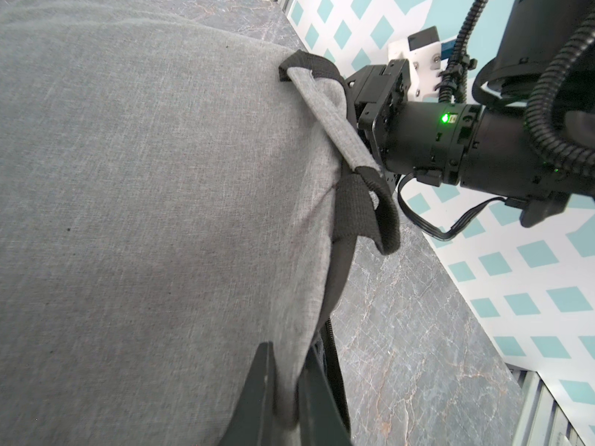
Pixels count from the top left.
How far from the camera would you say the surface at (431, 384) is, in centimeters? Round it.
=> 29 centimeters or so.
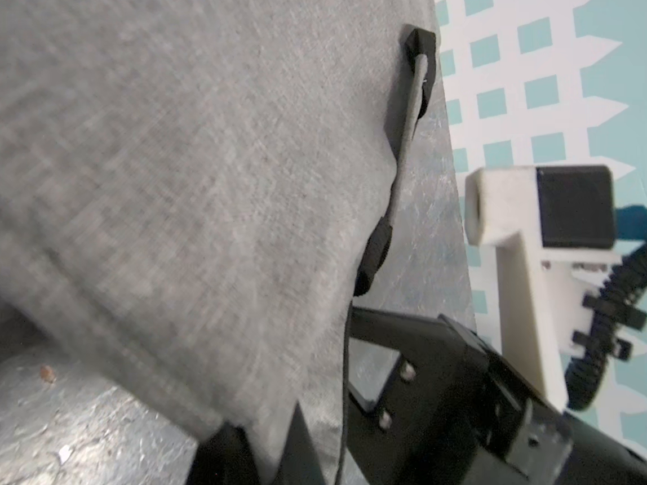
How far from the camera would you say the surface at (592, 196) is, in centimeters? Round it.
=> 17 centimeters or so.
